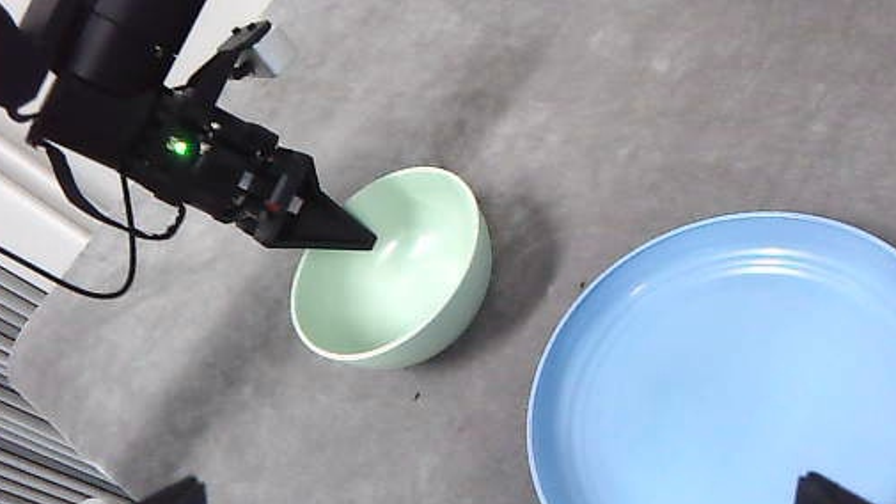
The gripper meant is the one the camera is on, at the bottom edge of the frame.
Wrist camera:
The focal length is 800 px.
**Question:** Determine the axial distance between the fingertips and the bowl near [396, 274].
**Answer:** 40.2 centimetres

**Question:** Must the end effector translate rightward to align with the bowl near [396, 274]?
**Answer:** no

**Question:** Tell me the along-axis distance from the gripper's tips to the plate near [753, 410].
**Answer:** 22.7 centimetres

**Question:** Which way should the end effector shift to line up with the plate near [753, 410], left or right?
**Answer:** right

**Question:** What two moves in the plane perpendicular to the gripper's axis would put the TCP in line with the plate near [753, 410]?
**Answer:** 11.8 centimetres to the right / 10.8 centimetres down

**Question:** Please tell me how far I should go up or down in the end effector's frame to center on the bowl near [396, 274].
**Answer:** 10.0 centimetres down

